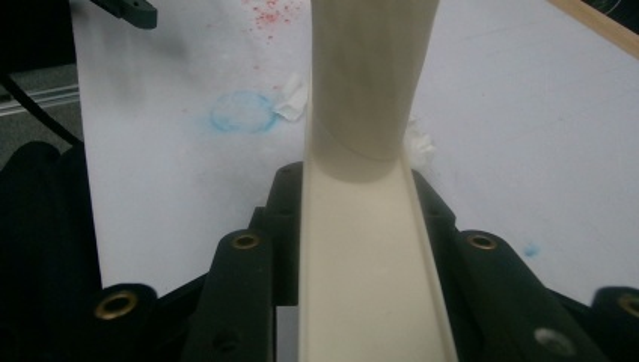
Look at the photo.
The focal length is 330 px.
the point at (366,180) z distance from camera: 89 millimetres
closer: the point at (222,18) or the point at (519,171): The point at (519,171)
d(the point at (222,18), the point at (220,311)): 315 millimetres
